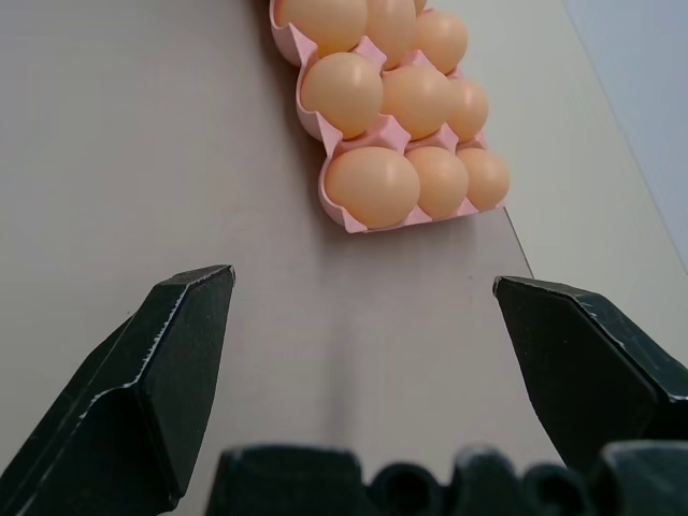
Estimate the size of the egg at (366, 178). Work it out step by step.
Physical size ≈ 4.3 cm
Edges: (338, 157), (410, 211)
Size in the image = √((410 - 338)² + (211 - 157)²) = 90 px
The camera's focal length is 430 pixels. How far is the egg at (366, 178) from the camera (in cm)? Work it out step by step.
Depth = focal length × physical size / size in the image = 430 × 4.3 / 90 = 20.5 cm
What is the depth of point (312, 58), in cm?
20.8
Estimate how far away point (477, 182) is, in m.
0.249
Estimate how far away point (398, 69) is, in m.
0.237
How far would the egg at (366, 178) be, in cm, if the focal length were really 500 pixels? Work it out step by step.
Depth = focal length × physical size / size in the image = 500 × 4.3 / 90 = 23.9 cm
